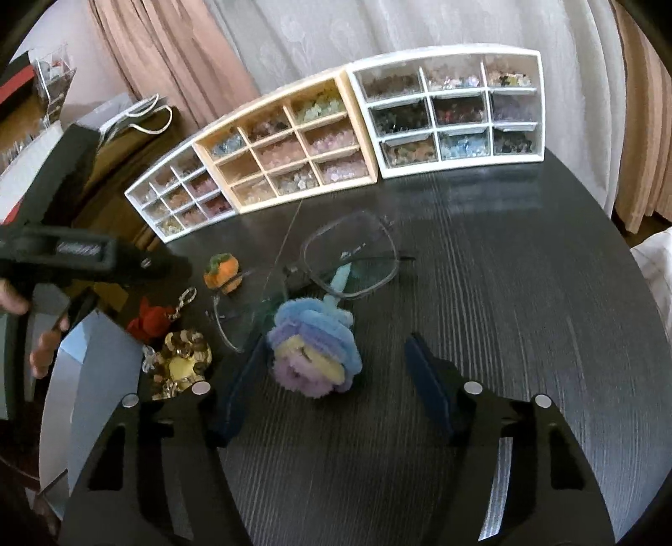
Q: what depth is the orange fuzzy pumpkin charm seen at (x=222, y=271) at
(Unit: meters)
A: 0.208
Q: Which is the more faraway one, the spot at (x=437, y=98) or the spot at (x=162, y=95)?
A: spot at (x=162, y=95)
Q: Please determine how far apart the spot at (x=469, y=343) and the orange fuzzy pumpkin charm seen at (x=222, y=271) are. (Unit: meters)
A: 0.194
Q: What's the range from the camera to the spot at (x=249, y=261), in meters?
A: 0.231
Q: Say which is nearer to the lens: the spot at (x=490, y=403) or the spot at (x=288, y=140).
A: spot at (x=490, y=403)
